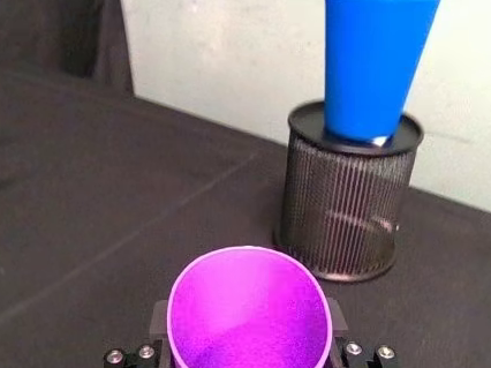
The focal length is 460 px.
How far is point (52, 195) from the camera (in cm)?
39.4
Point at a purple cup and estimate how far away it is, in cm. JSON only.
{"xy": [248, 309], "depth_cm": 17.1}
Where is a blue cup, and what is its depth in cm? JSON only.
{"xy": [378, 27], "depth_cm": 23.6}
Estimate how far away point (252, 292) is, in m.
0.168
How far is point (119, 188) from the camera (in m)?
0.406
